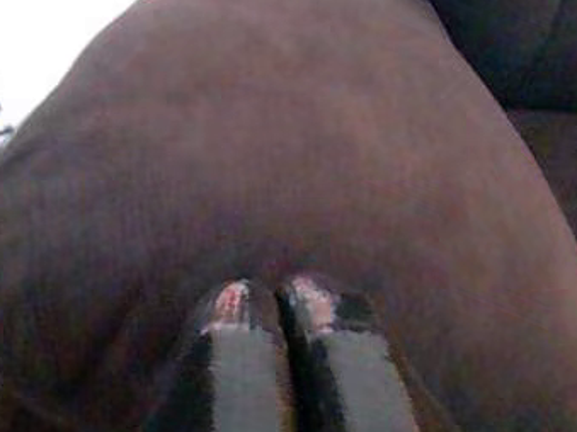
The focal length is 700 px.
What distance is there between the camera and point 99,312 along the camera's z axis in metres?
0.197

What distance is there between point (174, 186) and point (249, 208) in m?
0.024

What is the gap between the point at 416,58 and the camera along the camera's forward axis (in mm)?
354

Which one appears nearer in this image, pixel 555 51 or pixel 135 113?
pixel 135 113

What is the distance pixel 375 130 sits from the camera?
0.255 m

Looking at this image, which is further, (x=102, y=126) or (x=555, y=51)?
(x=555, y=51)

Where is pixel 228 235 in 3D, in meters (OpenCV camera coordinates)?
(-0.018, 0.006, 0.203)

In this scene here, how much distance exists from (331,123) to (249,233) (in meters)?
0.063

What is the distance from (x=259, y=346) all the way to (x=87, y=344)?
5.58 inches

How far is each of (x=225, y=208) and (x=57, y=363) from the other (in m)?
0.070

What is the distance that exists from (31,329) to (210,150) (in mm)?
78

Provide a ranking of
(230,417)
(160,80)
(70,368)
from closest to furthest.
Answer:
(230,417)
(70,368)
(160,80)

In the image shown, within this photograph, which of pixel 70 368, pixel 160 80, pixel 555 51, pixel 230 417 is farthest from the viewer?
pixel 555 51

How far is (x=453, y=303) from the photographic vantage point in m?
0.218

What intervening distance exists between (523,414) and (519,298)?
3.8 centimetres

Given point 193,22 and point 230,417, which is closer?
point 230,417

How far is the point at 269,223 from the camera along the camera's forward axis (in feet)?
0.679

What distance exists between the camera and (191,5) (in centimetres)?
32.0

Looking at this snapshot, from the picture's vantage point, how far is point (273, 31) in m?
0.303

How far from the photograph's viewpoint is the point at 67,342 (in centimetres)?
19.9

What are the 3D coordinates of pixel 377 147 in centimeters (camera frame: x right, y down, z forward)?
(3.1, -2.3, 24.6)

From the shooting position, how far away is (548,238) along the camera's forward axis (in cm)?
27.5

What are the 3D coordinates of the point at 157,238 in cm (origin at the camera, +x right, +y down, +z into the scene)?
(-3.8, 0.7, 20.0)
